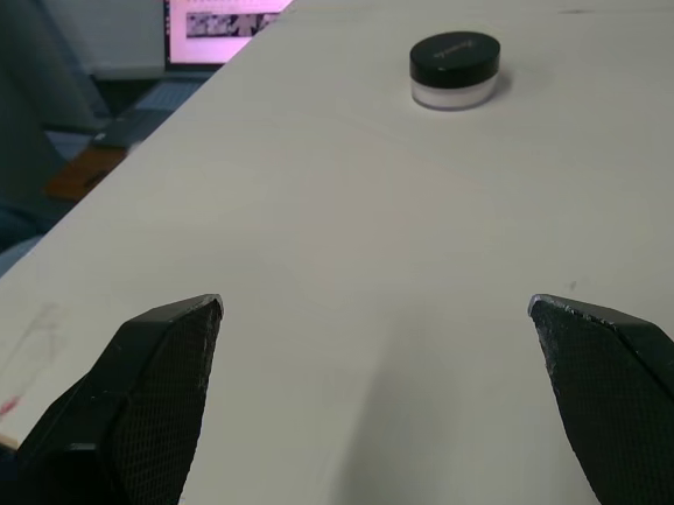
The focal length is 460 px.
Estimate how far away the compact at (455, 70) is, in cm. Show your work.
Actual span ≈ 5.1 cm
Edges: (411, 70), (498, 70)
Span in pixels = 498 - 411 = 87 px
Distance = focal length × actual span / span in pixels = 460 × 5.1 / 87 = 27.0 cm
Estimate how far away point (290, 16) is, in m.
0.45
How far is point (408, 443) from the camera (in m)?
0.14
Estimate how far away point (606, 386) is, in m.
0.07
